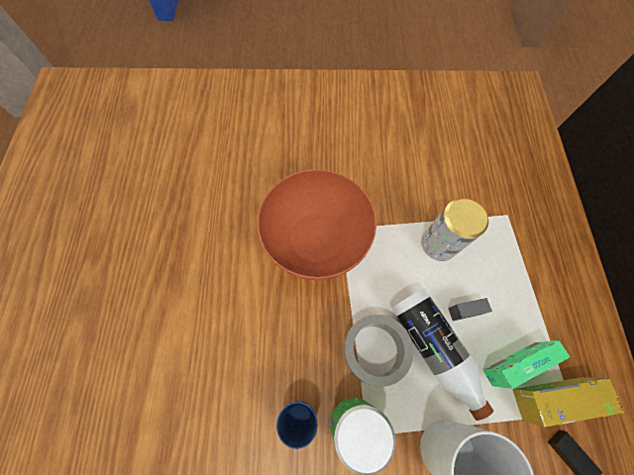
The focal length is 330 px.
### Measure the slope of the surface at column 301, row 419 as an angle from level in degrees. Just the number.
0

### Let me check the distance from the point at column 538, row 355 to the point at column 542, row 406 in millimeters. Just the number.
67

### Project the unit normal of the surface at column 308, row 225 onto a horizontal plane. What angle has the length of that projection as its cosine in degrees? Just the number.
90

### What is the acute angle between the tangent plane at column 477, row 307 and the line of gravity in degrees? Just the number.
90

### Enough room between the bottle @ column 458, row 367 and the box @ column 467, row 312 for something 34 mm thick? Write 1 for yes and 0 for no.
0

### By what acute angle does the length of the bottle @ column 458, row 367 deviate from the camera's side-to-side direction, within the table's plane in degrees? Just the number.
61

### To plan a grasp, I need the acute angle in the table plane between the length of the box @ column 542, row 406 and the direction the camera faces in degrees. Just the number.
80

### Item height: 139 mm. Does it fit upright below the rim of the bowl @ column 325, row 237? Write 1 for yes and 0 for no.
0

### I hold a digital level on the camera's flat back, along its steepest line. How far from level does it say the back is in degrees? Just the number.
21

